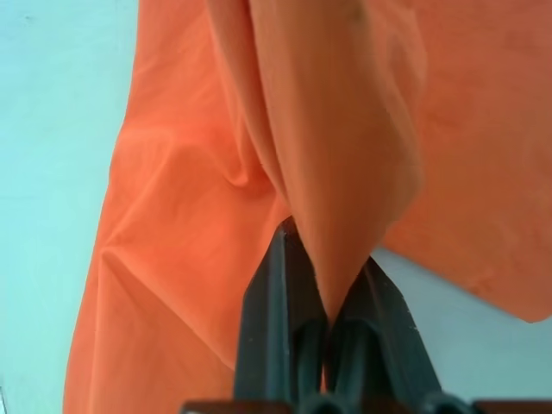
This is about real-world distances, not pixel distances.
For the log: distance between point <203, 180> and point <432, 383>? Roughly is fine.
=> 8 centimeters
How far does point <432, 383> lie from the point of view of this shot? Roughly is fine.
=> 6 centimeters
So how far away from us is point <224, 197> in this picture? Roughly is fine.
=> 11 centimeters
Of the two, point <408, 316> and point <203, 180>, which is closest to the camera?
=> point <408, 316>
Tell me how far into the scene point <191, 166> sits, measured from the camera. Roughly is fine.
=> 11 centimeters
